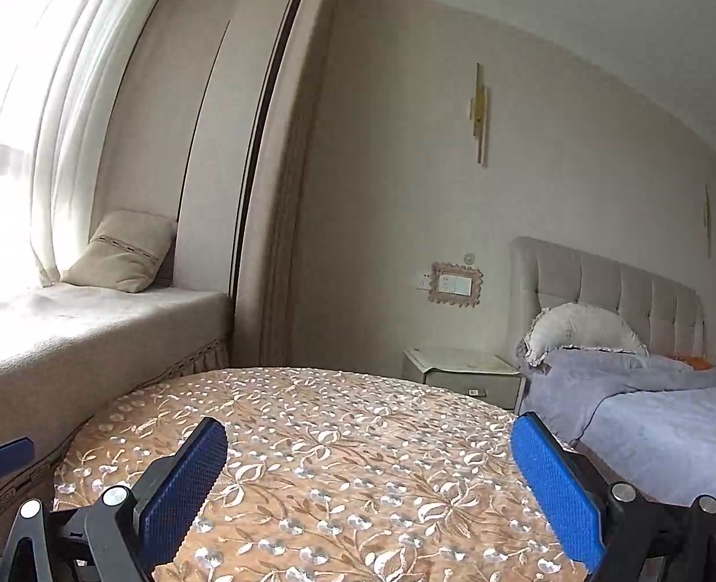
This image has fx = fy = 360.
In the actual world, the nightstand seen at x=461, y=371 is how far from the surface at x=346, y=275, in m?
0.68

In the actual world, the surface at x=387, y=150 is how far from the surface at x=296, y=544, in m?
1.67

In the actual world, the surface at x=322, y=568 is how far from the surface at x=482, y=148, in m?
1.86

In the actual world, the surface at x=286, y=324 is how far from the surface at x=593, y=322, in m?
1.45

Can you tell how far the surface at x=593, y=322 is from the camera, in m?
1.45

